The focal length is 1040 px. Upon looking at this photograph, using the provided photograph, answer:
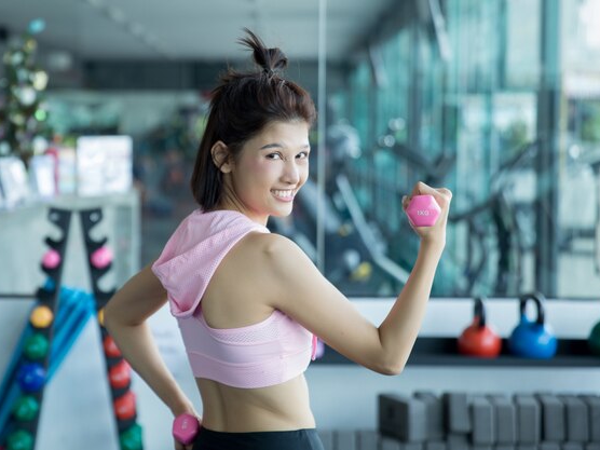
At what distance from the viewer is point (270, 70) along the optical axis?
5.19ft

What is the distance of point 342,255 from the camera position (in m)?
5.09

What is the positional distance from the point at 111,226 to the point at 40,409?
6.51ft

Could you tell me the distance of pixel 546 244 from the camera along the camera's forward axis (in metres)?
5.35

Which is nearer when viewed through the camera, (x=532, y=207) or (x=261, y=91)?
(x=261, y=91)

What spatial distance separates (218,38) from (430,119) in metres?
1.41

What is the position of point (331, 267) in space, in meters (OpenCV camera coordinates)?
(0.15, 0.20, 4.95)

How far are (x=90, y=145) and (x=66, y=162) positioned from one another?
75cm

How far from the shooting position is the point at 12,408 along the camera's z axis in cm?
342

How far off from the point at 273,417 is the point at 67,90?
17.7ft

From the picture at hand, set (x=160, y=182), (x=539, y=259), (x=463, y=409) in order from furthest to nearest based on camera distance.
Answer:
(x=160, y=182) → (x=539, y=259) → (x=463, y=409)

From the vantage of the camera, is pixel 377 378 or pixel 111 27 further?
pixel 111 27

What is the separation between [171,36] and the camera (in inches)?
256

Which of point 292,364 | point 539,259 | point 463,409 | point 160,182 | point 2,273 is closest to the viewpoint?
point 292,364

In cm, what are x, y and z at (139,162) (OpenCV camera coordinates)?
(-99, -39, 641)

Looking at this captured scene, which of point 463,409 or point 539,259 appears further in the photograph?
point 539,259

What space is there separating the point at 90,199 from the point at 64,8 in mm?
1615

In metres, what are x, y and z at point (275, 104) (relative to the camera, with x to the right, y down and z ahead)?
(-0.04, -0.18, 1.53)

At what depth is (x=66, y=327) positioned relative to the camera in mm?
3609

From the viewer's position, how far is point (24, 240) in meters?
4.38

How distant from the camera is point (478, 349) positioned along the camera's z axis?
3.51 m

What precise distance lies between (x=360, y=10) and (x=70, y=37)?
1993mm

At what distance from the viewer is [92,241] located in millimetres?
3444
